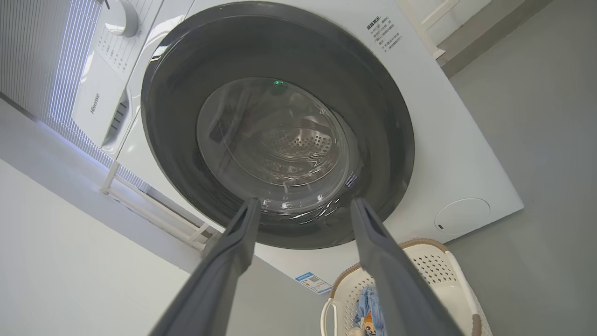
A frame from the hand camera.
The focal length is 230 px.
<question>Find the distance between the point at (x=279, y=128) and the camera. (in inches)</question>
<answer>It's roughly 17.2 inches from the lens.</answer>
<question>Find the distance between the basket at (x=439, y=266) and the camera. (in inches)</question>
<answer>It's roughly 17.3 inches from the lens.</answer>
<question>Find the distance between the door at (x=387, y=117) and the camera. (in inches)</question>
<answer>It's roughly 11.4 inches from the lens.</answer>
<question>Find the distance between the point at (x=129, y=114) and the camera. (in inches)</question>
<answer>It's roughly 16.0 inches from the lens.</answer>
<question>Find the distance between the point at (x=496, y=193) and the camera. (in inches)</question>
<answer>It's roughly 16.2 inches from the lens.</answer>
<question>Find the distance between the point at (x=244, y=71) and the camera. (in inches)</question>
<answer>It's roughly 12.4 inches from the lens.</answer>
